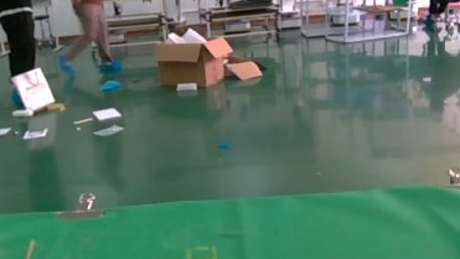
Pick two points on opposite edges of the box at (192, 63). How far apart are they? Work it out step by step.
Physical size ≈ 58.1 cm
Opposite edges: (159, 66), (222, 62)
Size in pixels = sqrt((222 - 159)^2 + (66 - 62)^2) = 63 px
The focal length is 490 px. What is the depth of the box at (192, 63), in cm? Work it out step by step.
Depth = focal length * physical size / size in pixels = 490 * 58.1 / 63 = 451.9 cm
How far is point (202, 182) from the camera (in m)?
2.74
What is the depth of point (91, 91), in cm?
485.4
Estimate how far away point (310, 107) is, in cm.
390.5
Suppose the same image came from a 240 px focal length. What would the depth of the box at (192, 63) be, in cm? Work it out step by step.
Depth = focal length * physical size / size in pixels = 240 * 58.1 / 63 = 221.3 cm
